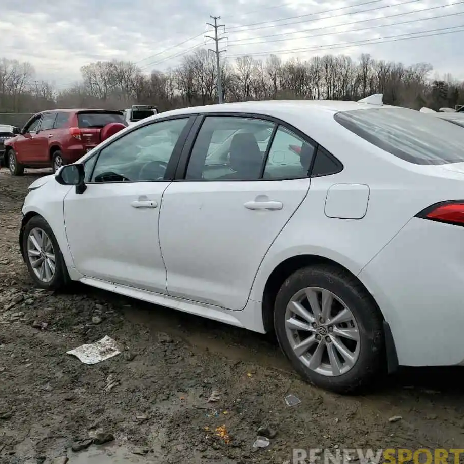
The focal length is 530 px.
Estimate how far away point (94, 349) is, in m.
3.588
